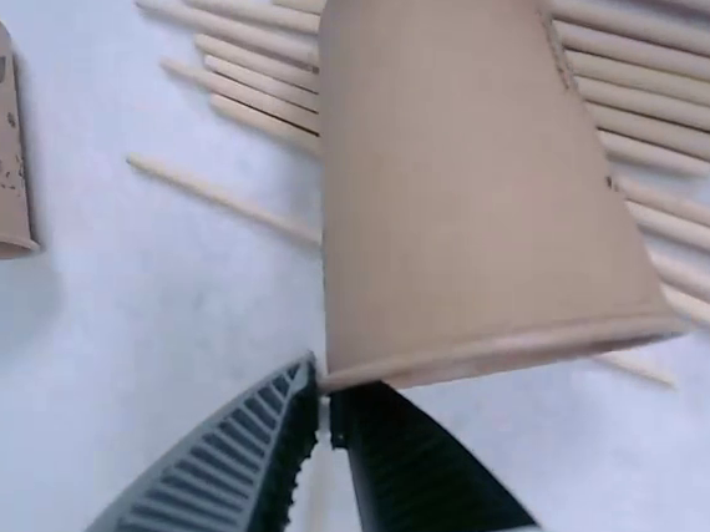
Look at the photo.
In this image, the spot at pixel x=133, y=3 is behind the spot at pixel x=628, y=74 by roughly 5.7cm.
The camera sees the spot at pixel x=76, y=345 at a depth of 22.3cm.
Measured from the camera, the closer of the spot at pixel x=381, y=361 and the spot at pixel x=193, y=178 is the spot at pixel x=381, y=361.
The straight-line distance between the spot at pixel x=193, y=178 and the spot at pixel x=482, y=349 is 14.0cm.
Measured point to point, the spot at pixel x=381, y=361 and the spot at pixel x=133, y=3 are 17.5cm apart.
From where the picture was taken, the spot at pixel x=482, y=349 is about 9.0cm away.
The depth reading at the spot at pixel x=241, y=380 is 19.6cm.
